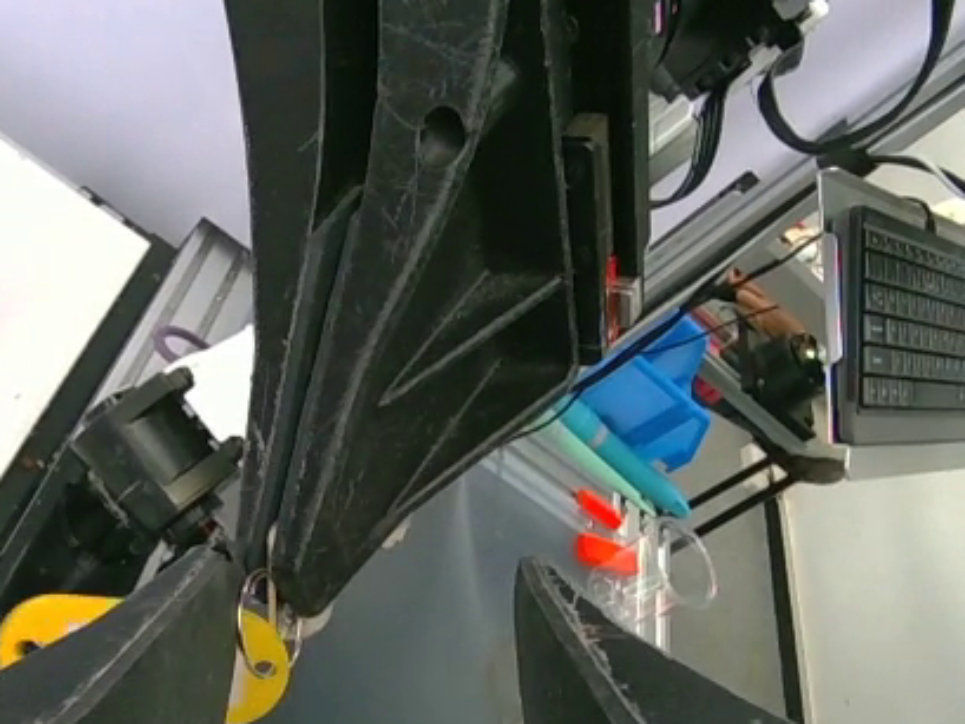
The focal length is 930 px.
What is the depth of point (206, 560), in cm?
13.7
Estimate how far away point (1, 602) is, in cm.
53.7
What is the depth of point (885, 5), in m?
0.550
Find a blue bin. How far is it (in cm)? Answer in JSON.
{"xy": [647, 404], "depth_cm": 103.8}
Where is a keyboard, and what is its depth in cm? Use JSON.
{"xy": [923, 321], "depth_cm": 63.0}
